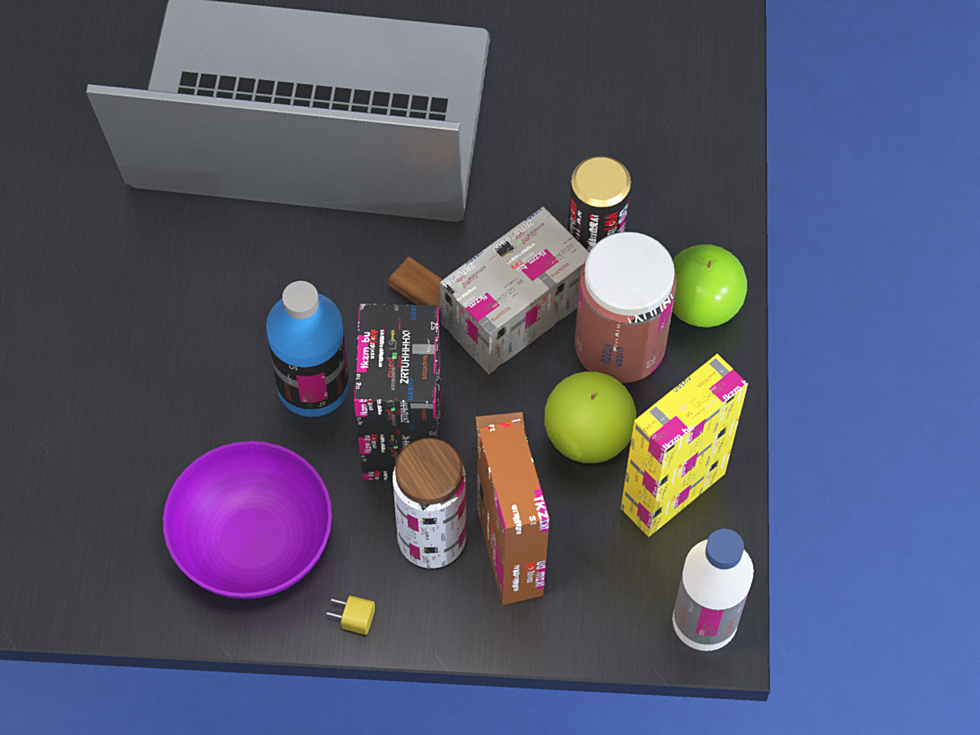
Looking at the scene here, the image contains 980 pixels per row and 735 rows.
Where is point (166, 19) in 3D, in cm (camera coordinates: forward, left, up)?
(213.7, 32.2, 34.7)

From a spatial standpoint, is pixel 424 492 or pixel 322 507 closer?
pixel 424 492

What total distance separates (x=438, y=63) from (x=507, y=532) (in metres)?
0.585

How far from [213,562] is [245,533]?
0.126 ft

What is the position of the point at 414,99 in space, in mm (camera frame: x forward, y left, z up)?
(2095, 74, 262)

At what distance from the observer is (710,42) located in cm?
214.4

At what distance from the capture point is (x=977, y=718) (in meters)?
2.556

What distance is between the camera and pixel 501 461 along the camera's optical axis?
1744mm

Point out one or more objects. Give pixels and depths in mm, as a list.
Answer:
- jar (625, 306): 1844 mm
- charger (355, 614): 1841 mm

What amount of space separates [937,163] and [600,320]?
46.45 inches

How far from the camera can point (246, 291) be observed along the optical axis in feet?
6.597

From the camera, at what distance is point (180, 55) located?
2.117 m

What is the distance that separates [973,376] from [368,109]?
1035mm

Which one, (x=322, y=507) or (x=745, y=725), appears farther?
(x=745, y=725)

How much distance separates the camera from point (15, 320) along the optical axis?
6.544ft

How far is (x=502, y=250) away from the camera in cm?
194.0

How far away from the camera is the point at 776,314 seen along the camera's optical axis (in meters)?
2.803
